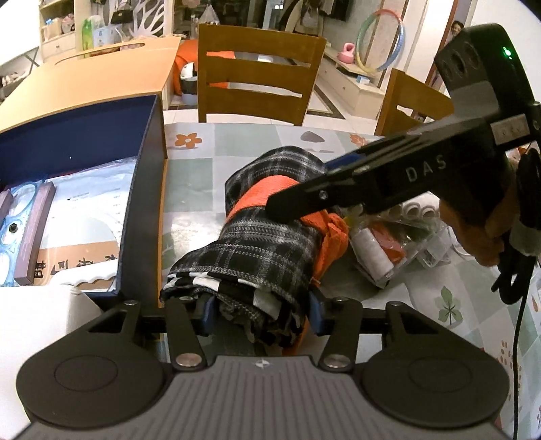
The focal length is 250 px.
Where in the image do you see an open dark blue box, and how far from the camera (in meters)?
(144, 217), 0.178 meters

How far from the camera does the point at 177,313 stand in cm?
9.2

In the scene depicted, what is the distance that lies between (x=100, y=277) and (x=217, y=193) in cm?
15.8

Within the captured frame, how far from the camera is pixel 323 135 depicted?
15.58 inches

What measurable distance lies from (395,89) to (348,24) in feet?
10.05

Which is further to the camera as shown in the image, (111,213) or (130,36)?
(130,36)

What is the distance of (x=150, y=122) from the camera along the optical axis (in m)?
0.20

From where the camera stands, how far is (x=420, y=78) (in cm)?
177.9

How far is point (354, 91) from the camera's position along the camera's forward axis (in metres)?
2.16

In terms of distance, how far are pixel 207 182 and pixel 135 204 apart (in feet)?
0.48

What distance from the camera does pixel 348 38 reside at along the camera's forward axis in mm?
2505

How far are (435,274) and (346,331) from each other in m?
0.26

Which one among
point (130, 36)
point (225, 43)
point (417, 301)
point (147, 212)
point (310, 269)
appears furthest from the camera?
point (130, 36)

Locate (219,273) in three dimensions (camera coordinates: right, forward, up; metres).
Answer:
(-0.022, 0.122, -0.024)

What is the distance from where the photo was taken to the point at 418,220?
22.9 centimetres

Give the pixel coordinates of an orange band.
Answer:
(271, 190)

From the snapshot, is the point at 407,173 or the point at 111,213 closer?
the point at 407,173

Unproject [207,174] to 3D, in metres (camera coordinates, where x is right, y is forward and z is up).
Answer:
(-0.071, 0.303, 0.064)

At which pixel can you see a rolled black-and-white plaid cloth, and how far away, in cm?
(267, 244), 13.6 cm

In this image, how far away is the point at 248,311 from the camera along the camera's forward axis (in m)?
0.12
